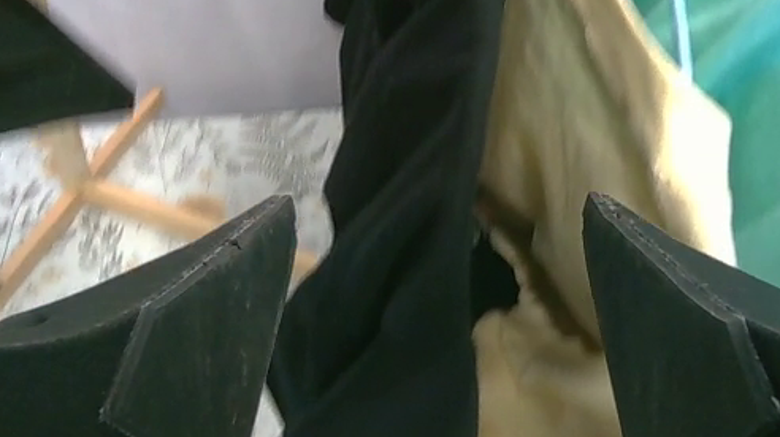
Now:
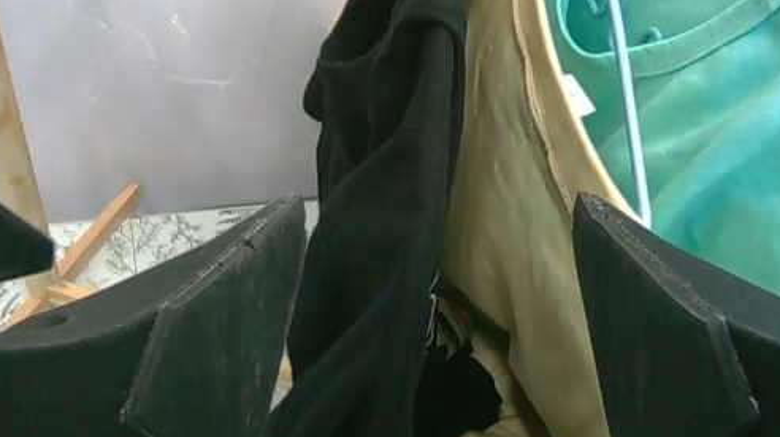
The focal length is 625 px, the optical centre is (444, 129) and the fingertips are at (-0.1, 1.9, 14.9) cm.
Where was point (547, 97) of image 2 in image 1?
out of view
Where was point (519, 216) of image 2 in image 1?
[552, 94]
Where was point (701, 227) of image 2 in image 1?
[735, 96]
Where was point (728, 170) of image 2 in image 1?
[765, 38]
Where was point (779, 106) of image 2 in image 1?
out of view
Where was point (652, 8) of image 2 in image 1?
out of view
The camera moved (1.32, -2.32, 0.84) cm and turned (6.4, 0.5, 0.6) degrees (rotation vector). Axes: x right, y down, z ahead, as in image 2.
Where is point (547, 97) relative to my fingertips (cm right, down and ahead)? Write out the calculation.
Match in image 1: out of view, so can't triangulate
Depth: about 25.1 cm
Right of the camera = (x - centre x) * depth / focal length = (547 - 444) * 25.1 / 625 = 4.1 cm
Down from the camera = (y - centre y) * depth / focal length = (97 - 129) * 25.1 / 625 = -1.3 cm
Offset = (right, down, depth) - fingertips = (4.1, -1.3, 25.1) - (-0.1, 1.9, 14.9) = (4.2, -3.2, 10.2) cm
Would closing now pinch that exact spot? no
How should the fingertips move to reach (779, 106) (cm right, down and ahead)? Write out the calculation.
Match in image 1: out of view, so can't triangulate
Depth: about 19.5 cm
Right of the camera = (x - centre x) * depth / focal length = (779 - 444) * 19.5 / 625 = 10.5 cm
Down from the camera = (y - centre y) * depth / focal length = (106 - 129) * 19.5 / 625 = -0.7 cm
Offset = (right, down, depth) - fingertips = (10.5, -0.7, 19.5) - (-0.1, 1.9, 14.9) = (10.6, -2.6, 4.6) cm
Would closing now pinch that exact spot? no
